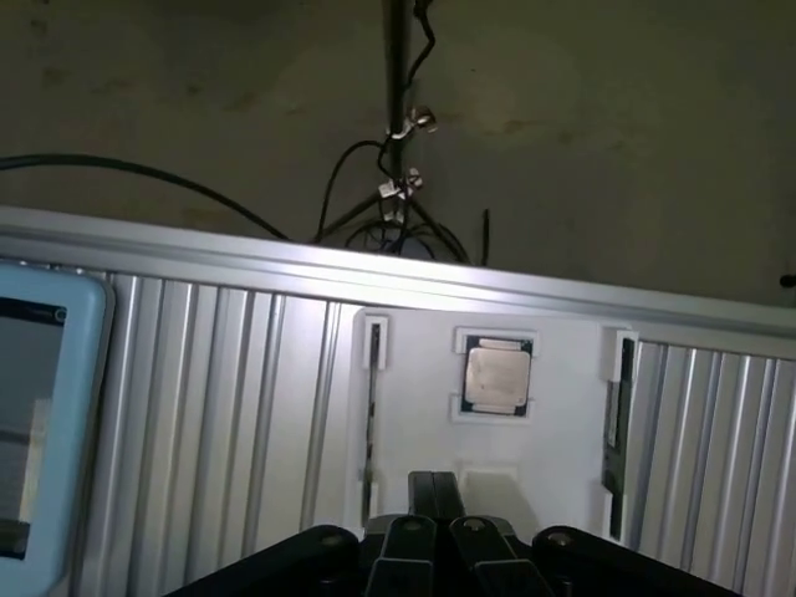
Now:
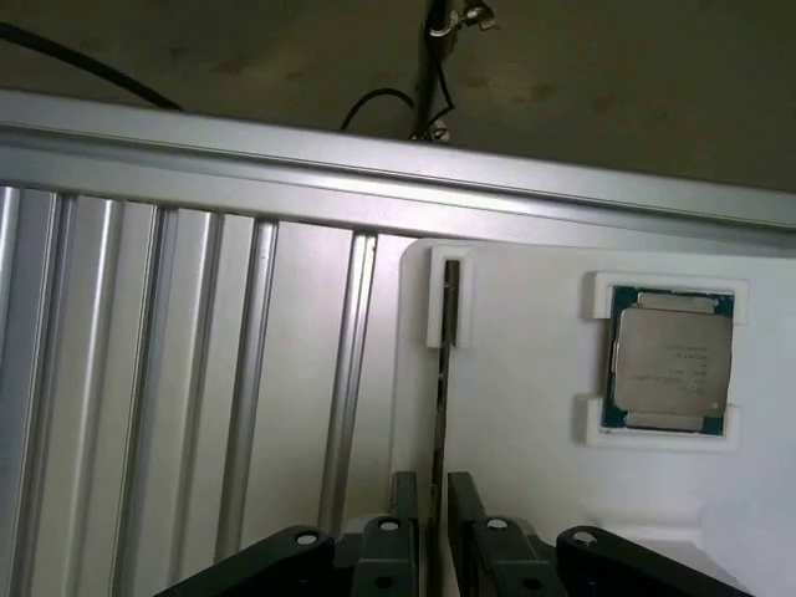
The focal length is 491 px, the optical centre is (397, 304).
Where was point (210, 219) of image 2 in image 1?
[247, 294]
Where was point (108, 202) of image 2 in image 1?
[190, 285]
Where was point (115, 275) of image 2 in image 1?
[193, 325]
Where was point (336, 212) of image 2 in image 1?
[316, 290]
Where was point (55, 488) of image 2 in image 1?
[160, 444]
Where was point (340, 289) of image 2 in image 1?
[319, 333]
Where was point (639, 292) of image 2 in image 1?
[481, 339]
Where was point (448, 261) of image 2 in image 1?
[373, 324]
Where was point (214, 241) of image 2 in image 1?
[249, 307]
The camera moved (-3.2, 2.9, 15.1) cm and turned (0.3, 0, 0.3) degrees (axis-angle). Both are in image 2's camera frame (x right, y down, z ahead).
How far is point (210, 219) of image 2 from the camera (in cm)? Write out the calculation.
In image 1: (247, 294)
Lens distortion: small
With the camera's turn undone = (247, 294) rotated by (-0.3, 0, -0.3) degrees = (247, 297)
Disparity in y = 297 - 219 = 78 px
Pixels from centre = 297 - 304 = -7 px
Depth = (focal length × move down - pixels from centre × move ahead) / disparity = (491 × 2.9 - (-7) × 15.1) / 78 = (1423.9 - (-105.7)) / 78 = 1529.6 / 78 = 19.6 cm
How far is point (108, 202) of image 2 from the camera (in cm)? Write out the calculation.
In image 1: (190, 285)
Lens distortion: small
With the camera's turn undone = (190, 285) rotated by (-0.3, 0, -0.3) degrees = (190, 289)
Disparity in y = 289 - 202 = 87 px
Pixels from centre = 289 - 304 = -15 px
Depth = (focal length × move down - pixels from centre × move ahead) / disparity = (491 × 2.9 - (-15) × 15.1) / 87 = (1423.9 - (-226.5)) / 87 = 1650.4 / 87 = 19.0 cm
